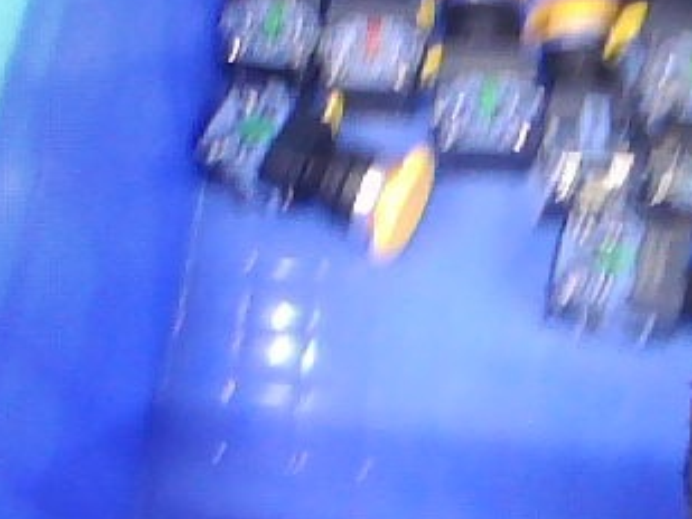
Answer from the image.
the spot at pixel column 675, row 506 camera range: 13.4 inches
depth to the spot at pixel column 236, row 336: 14.4 inches
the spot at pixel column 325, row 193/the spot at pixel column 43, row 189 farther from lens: The spot at pixel column 325, row 193
